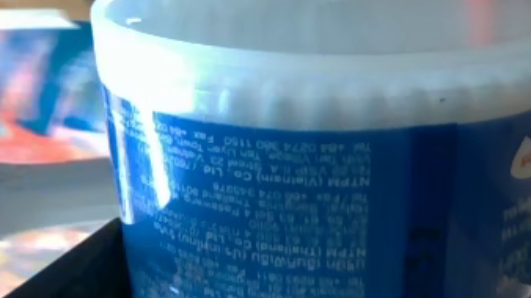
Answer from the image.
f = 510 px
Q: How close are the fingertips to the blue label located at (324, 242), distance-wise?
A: 0.035 metres.
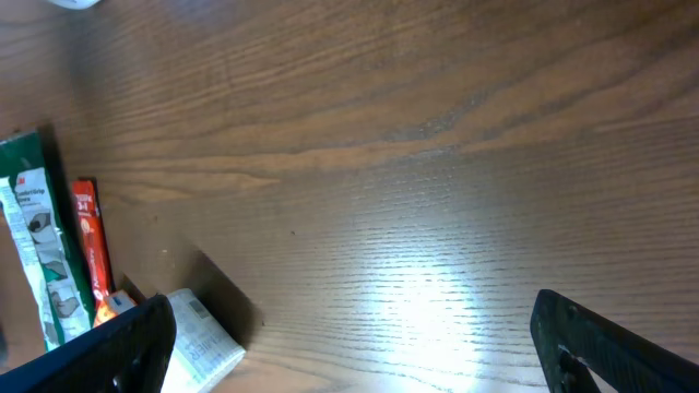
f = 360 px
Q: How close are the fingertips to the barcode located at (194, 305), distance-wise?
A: 0.278 metres.
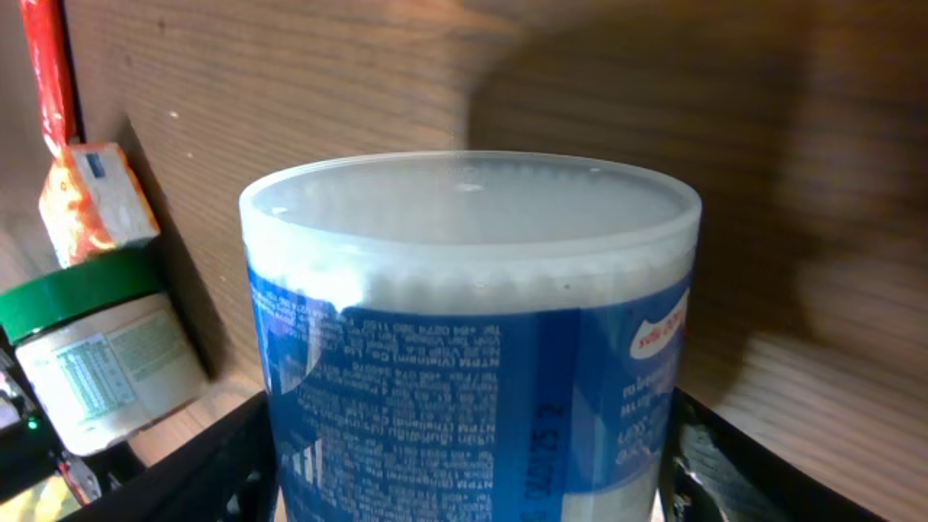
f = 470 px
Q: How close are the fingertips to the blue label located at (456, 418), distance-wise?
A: 0.035 metres.
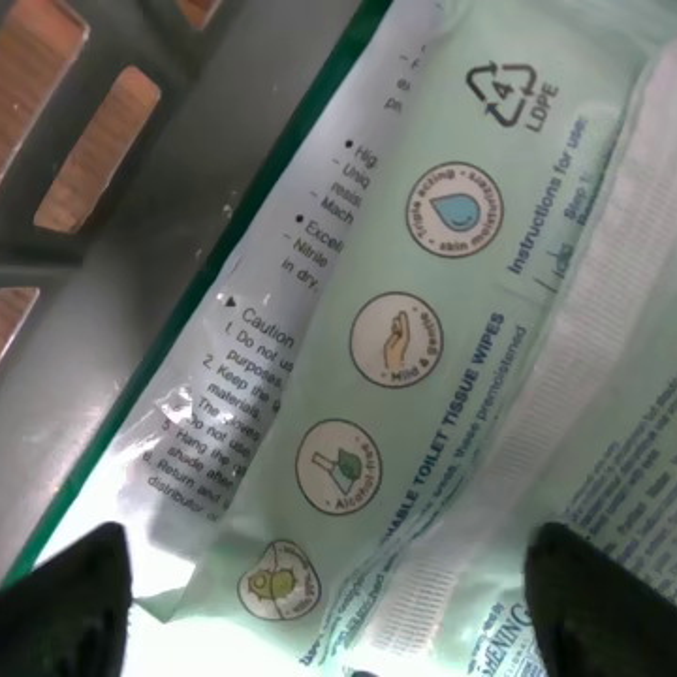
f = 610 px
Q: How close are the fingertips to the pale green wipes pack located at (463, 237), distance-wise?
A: 0.053 metres.
